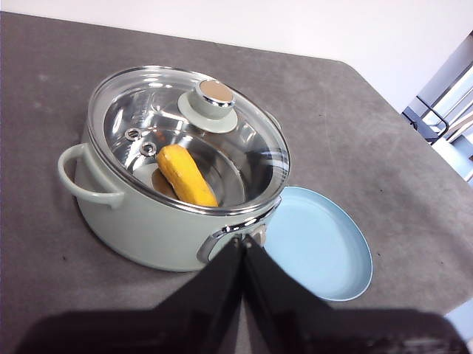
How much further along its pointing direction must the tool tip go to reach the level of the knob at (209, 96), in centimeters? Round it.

~24cm.

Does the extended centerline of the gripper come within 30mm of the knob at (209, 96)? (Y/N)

N.

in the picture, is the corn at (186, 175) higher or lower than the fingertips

Higher.

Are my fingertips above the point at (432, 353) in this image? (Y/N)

Y.

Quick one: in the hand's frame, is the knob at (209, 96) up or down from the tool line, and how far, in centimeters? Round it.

Up by 3cm.

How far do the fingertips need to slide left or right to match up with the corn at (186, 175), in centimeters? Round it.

Left by 7cm.

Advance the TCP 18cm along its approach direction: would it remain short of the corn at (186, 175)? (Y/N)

Y.

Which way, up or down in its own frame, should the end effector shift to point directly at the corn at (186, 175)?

Down.

